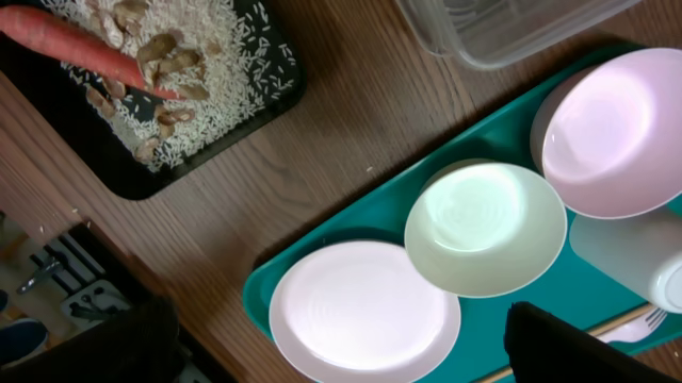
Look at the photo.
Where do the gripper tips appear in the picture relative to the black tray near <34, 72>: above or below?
below
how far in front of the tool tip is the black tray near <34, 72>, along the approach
~21 centimeters
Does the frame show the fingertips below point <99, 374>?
no
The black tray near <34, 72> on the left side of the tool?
yes
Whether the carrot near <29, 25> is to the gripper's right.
no
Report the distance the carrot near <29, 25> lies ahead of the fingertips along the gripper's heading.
~20 centimeters
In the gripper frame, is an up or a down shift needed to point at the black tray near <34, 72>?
up
